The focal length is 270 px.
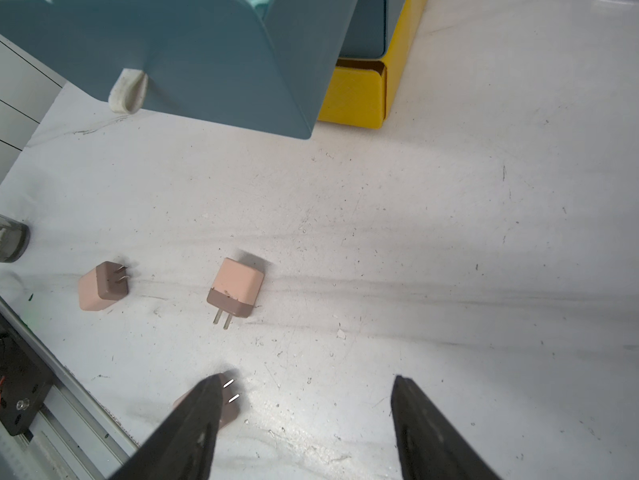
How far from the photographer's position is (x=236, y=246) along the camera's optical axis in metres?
0.299

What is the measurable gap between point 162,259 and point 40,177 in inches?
12.44

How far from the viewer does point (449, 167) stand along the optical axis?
267 millimetres

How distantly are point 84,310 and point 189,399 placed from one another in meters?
0.326

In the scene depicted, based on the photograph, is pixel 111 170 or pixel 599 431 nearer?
pixel 599 431

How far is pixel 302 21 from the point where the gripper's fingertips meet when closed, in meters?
0.135

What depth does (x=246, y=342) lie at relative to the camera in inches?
10.46

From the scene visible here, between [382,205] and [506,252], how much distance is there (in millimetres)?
111

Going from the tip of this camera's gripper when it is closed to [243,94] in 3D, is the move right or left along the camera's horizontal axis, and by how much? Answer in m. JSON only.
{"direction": "left", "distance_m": 0.032}

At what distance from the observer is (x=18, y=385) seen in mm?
304

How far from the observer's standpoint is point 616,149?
23.9 cm

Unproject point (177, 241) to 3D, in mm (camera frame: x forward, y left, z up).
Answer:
(320, 173, -1)

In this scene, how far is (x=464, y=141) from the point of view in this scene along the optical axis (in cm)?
27.1

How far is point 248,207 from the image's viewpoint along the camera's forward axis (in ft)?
1.014

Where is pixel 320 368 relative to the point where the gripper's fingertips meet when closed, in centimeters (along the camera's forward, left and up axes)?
(14.8, -0.4, -5.8)

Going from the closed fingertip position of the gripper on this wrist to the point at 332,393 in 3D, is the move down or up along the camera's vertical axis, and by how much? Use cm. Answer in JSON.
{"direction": "down", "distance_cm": 7.4}

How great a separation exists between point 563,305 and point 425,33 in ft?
0.971

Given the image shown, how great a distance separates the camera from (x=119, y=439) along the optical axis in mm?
268

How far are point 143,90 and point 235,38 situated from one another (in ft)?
0.237

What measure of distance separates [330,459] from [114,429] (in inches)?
9.11

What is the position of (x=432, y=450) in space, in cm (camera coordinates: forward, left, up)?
(7.1, -2.9, -5.0)

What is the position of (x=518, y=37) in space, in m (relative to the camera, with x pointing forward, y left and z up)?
(0.288, -0.206, 0.196)

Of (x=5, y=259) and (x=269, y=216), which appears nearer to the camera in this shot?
(x=269, y=216)

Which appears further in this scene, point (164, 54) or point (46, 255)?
point (46, 255)

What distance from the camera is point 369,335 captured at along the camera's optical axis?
0.793ft

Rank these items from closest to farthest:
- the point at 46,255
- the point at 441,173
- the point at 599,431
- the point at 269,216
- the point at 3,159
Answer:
the point at 599,431
the point at 441,173
the point at 269,216
the point at 46,255
the point at 3,159

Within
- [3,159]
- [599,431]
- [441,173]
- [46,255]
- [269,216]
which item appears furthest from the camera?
[3,159]
